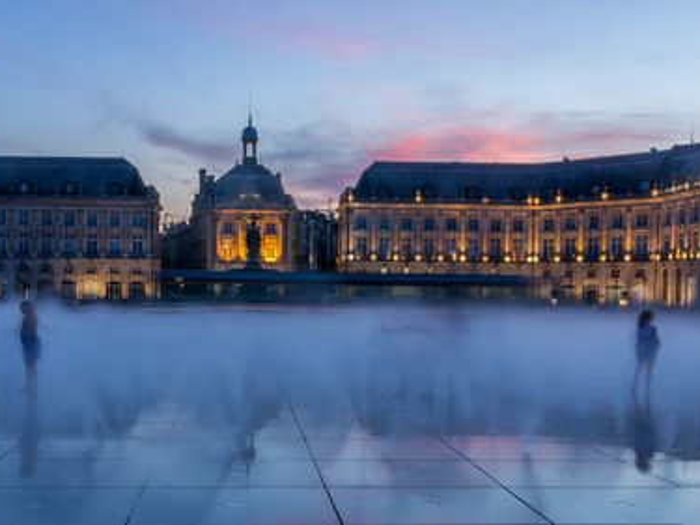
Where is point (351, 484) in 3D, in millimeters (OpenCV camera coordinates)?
(14, 2762, 10030)

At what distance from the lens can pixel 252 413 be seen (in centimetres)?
1473

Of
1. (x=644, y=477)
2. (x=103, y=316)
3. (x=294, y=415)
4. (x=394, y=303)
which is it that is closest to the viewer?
(x=644, y=477)

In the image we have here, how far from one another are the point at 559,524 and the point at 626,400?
30.7ft

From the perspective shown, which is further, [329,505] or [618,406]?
[618,406]

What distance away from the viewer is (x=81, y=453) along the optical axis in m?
11.2

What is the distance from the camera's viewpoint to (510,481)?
34.4 feet

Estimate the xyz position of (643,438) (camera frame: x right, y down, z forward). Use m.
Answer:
(4.66, 2.81, 13.41)

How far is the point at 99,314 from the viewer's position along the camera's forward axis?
5421 centimetres

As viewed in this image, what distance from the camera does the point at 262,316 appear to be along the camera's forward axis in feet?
177

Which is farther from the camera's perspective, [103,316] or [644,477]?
[103,316]

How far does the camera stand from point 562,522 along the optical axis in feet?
29.2

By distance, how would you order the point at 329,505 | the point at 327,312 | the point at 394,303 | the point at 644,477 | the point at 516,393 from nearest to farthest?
the point at 329,505 < the point at 644,477 < the point at 516,393 < the point at 327,312 < the point at 394,303

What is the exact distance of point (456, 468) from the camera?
435 inches

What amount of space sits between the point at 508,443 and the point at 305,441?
314 centimetres

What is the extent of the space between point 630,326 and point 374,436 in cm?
4060

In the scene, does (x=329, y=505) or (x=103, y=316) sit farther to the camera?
(x=103, y=316)

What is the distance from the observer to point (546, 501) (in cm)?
961

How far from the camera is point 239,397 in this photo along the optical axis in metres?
16.8

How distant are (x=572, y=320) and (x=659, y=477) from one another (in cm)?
4707

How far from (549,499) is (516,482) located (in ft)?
2.43

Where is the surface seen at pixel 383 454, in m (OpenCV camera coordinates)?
(0.47, 2.76, 11.65)

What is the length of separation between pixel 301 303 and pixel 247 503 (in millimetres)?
67766
